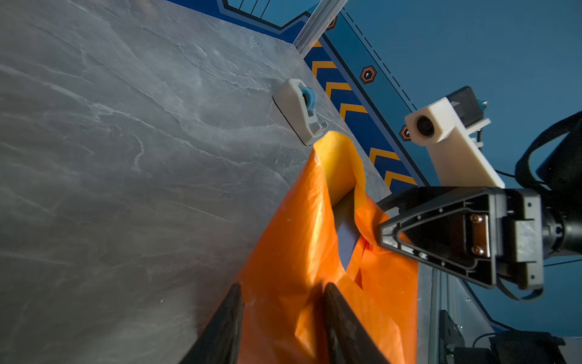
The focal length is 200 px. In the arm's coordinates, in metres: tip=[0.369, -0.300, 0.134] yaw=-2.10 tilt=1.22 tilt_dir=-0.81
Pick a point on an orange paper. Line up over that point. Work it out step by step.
Orange paper: pixel (294, 263)
Where the gripper would land: (282, 296)
Error right in the image ≈ -0.007 m (measured in the arm's xy plane; from this camera angle, the point appears right of the landing spot)
Error up in the image ≈ 0.008 m
Image right, in the arm's axes = (cos(yaw), sin(yaw)) = (cos(-2.10), sin(-2.10)) = (-0.505, -0.863)
Image up, in the arm's axes = (-sin(yaw), cos(yaw)) = (0.863, -0.505)
Move = error right × image right + error up × image up = -0.007 × (-0.505, -0.863) + 0.008 × (0.863, -0.505) = (0.010, 0.002) m
Goal = tip + move = (0.369, -0.300) + (0.010, 0.002) = (0.379, -0.298) m
Distance to move = √(0.010² + 0.002²) = 0.010 m
Lined up before moving (within 0.02 m)? 0.010 < 0.02, so yes
